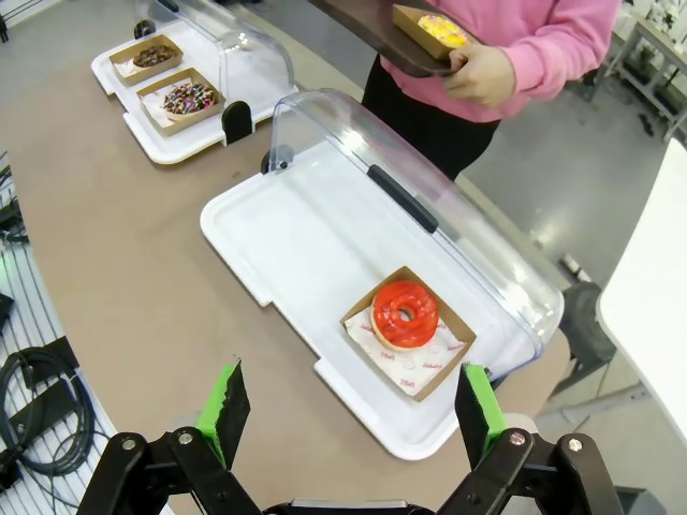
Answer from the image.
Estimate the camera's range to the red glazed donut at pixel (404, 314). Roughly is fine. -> Roughly 50 cm.
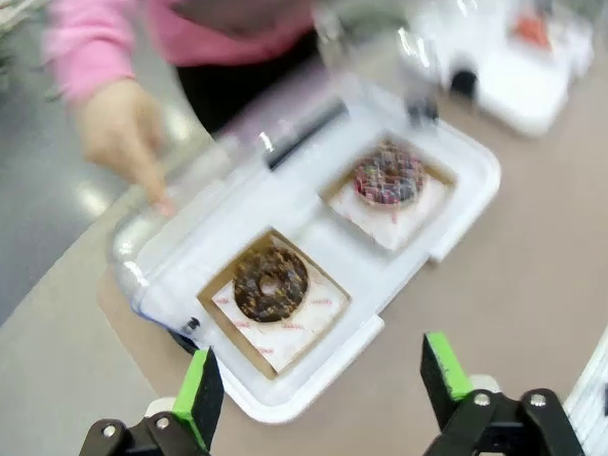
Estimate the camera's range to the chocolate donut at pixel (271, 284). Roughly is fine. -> Roughly 43 cm.
